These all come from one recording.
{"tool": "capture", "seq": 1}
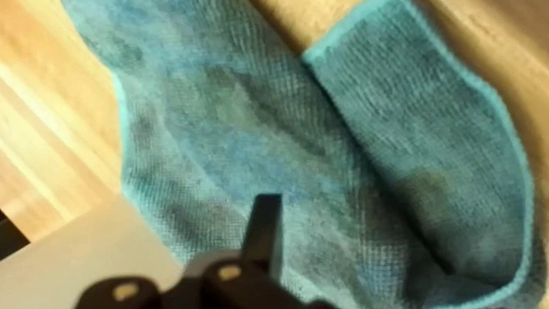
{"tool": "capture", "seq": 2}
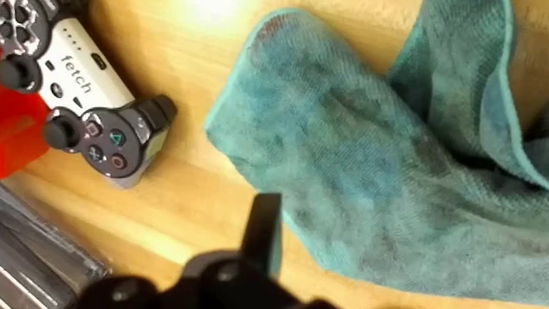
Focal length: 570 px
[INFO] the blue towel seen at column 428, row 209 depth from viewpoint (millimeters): 278
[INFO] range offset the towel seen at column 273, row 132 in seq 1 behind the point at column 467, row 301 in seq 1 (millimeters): 46
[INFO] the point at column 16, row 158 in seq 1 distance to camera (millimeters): 519
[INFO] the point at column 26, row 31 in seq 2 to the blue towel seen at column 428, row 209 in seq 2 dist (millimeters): 256
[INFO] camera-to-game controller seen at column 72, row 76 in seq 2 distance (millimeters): 358
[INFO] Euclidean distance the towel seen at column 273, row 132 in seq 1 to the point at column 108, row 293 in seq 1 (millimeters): 105
